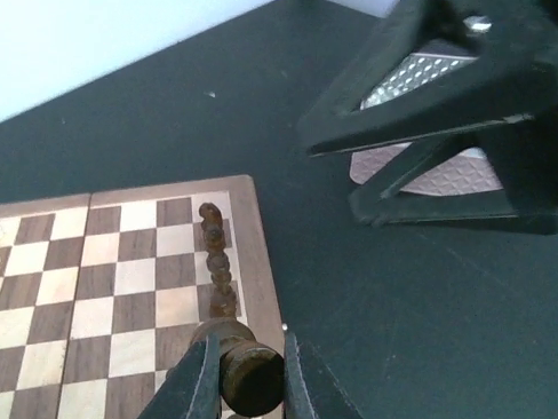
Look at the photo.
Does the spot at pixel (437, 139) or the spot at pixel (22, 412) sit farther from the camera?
The farther one is the spot at pixel (22, 412).
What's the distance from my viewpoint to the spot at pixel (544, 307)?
34.2 cm, roughly.
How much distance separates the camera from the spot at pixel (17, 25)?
The depth is 50.8 cm.
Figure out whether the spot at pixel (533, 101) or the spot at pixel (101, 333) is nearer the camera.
The spot at pixel (533, 101) is the nearer one.
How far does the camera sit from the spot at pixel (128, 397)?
Maybe 26.7 cm.
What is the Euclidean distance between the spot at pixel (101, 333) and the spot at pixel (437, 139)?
About 24.1 cm apart.
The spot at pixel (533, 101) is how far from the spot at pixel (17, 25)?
About 57.3 cm, straight-line.
